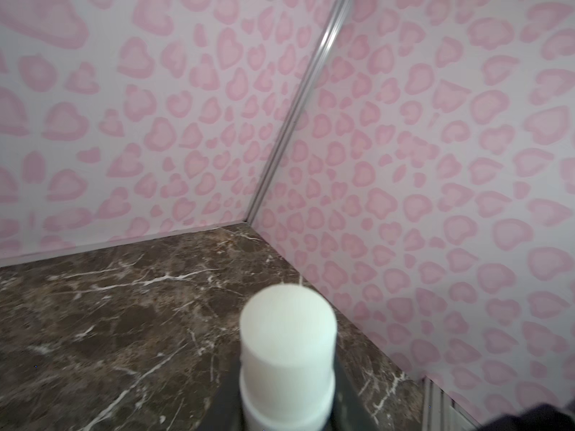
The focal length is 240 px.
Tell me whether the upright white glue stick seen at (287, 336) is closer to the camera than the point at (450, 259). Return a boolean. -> True
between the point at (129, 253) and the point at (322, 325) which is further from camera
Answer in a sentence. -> Of the two, the point at (129, 253) and the point at (322, 325), the farther is the point at (129, 253).
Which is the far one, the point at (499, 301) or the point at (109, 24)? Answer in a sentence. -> Looking at the point at (499, 301) and the point at (109, 24), the one further back is the point at (499, 301).
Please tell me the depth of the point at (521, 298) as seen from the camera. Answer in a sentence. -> The z-distance from the camera to the point at (521, 298) is 56.7cm.
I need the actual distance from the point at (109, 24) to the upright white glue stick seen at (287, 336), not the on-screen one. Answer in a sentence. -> From the point at (109, 24) to the upright white glue stick seen at (287, 336) it is 52.1cm.
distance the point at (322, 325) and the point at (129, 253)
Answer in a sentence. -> Going straight from the point at (322, 325) to the point at (129, 253) covers 60.5cm.
